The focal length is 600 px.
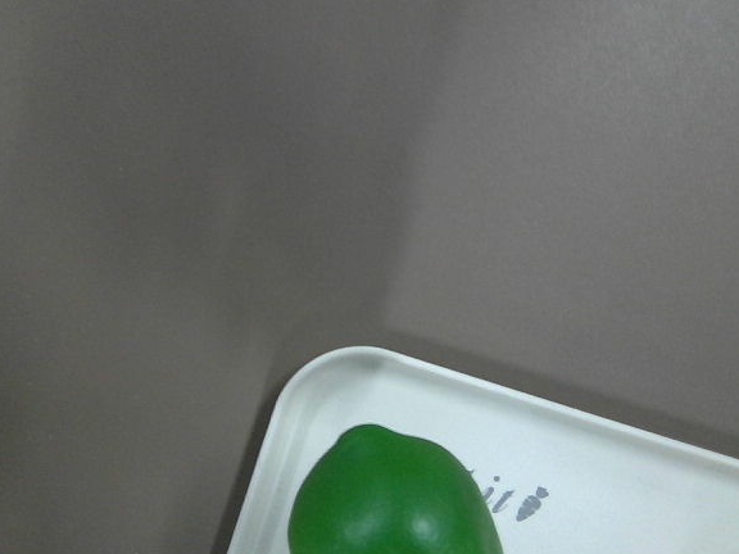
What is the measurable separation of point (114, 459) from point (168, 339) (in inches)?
2.16

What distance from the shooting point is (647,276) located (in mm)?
244

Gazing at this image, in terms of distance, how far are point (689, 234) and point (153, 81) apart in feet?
0.73

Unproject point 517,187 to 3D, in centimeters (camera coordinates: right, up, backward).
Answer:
(5.9, 3.6, -24.0)

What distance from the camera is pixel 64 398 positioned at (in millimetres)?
240

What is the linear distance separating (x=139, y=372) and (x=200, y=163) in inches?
3.45

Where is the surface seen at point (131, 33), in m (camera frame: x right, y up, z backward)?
(-0.092, 0.094, -0.233)

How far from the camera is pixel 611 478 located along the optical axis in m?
0.24

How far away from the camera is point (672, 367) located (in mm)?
246

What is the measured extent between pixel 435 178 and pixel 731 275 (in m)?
0.13

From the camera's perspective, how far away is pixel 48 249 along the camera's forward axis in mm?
237

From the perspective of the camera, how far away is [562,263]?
24.2 centimetres

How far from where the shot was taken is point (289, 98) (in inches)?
9.29

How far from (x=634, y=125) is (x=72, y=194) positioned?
225 mm

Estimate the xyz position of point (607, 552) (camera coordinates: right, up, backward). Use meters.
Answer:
(0.099, -0.115, -0.246)

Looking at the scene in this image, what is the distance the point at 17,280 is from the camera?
0.24 metres

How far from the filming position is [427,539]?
0.14 meters

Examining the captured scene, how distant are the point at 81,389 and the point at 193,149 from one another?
0.11 meters
